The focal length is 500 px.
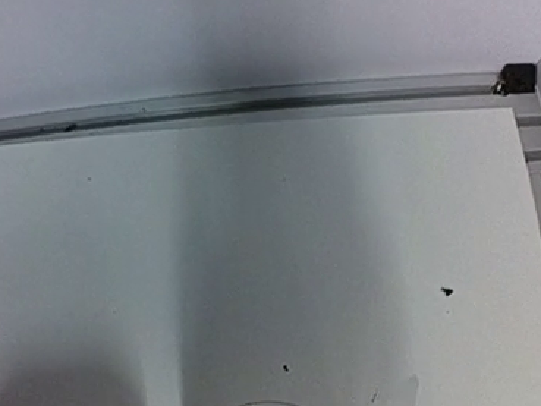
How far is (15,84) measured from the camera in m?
0.325

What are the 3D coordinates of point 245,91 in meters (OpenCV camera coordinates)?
(-0.019, -0.085, 0.376)

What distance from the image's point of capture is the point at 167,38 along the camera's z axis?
303mm

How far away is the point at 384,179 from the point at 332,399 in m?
0.152

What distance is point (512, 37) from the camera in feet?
1.111

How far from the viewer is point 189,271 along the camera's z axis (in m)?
0.326

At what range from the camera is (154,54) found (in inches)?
12.56

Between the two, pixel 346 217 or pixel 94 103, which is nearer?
pixel 346 217

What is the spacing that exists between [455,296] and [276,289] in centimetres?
12.1

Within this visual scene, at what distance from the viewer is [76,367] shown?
1.005 feet

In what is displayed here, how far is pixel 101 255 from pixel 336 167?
0.172 metres

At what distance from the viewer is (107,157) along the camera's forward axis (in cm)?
34.8

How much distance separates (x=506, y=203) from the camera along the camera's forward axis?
13.42 inches

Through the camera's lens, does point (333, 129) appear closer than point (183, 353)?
No

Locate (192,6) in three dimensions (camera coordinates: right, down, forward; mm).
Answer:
(-44, -115, 276)

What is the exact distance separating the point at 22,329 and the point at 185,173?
0.159 metres

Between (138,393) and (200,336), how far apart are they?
0.183ft

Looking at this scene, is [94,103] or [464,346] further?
[94,103]

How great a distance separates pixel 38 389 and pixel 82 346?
45 mm

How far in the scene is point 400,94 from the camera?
1.251 ft

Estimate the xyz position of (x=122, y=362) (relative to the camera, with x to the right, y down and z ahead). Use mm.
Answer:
(-95, 105, 308)
